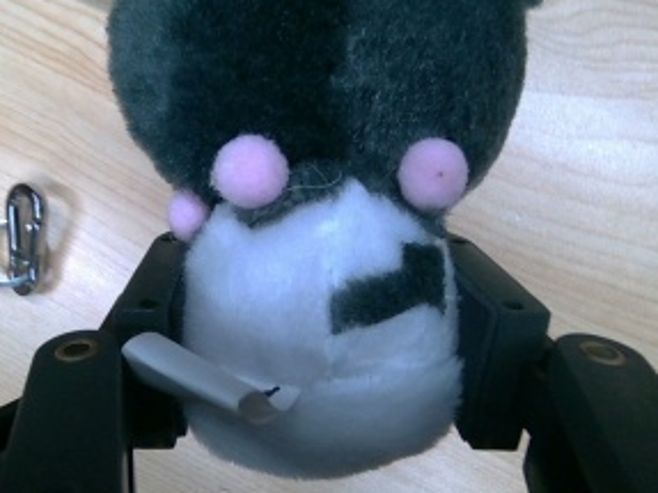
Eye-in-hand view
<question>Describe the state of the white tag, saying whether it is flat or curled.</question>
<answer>The white tag is curled over on itself.</answer>
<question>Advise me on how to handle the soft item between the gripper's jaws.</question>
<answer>Hold it with gentle, even pressure around its body so the fabric and the pink pom-poms aren't pulled or damaged.</answer>
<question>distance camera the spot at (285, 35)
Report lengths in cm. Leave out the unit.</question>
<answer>6.4</answer>
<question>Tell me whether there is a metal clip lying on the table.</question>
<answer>Yes, a small metal clip is lying on the table at the left.</answer>
